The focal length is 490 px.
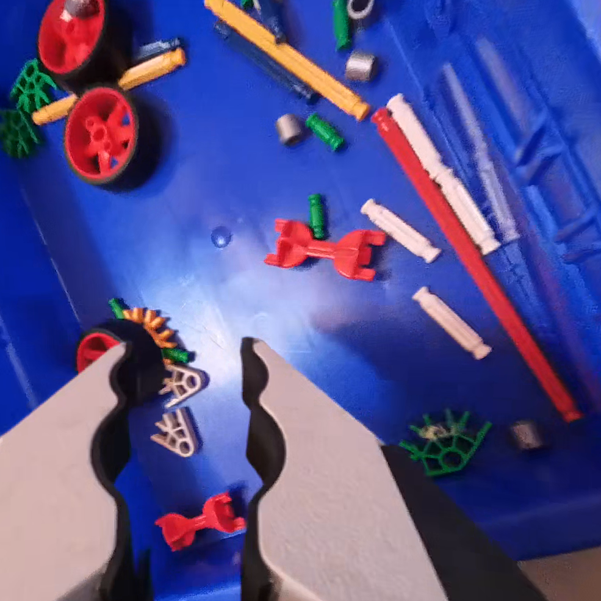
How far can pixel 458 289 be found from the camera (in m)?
0.206

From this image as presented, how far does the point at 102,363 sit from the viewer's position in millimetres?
111

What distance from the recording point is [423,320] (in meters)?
0.208

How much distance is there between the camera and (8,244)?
0.754ft

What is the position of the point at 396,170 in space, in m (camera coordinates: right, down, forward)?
(0.032, -0.045, 0.213)

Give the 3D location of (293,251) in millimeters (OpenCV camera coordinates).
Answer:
(-6, -17, 211)

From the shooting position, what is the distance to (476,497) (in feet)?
0.563

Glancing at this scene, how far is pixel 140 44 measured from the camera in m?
0.243

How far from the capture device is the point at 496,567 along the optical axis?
7.3 cm

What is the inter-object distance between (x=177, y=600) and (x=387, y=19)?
0.236 m

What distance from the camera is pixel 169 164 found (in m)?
0.237

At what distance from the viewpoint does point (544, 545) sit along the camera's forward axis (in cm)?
15.0

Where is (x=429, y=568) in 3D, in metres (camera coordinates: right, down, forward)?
(0.018, 0.039, 0.070)
